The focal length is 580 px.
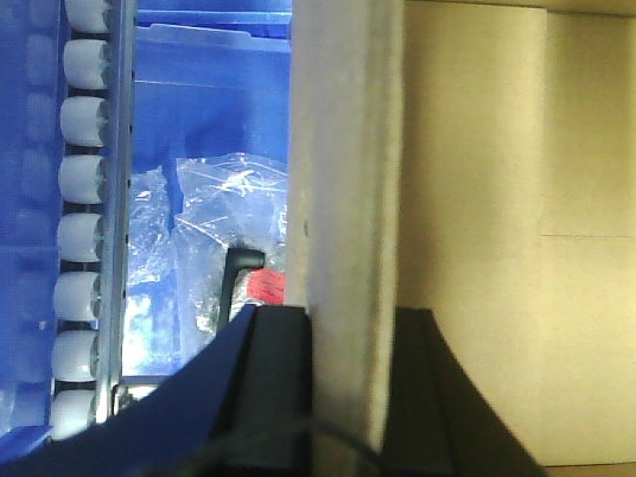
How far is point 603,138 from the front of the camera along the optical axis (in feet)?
1.120

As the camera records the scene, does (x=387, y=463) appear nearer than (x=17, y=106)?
Yes

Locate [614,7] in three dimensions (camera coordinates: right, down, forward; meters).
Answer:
(0.170, -0.133, 0.333)

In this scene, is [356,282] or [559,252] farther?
[559,252]

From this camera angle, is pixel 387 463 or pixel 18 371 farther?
pixel 18 371

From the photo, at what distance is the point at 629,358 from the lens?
33.9 centimetres

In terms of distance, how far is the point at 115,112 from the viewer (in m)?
0.380

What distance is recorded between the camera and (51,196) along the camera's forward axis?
369 millimetres

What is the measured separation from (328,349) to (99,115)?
328 mm

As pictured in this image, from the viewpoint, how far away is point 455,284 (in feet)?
1.079

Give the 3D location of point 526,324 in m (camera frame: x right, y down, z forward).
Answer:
(0.118, 0.049, 0.334)

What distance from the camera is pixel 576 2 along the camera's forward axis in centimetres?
32.7

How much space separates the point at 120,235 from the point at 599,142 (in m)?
0.301

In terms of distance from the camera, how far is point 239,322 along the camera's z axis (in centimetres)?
10.9

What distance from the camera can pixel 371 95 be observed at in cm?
8.0

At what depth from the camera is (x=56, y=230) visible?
1.217ft

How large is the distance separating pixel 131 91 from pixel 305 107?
302 millimetres

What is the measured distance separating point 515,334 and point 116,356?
0.241 meters

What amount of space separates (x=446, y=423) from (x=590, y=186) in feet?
0.980

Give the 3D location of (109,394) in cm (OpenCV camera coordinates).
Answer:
(-13.0, 9.7, 37.3)

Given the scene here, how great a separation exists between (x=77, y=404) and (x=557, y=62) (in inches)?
13.54
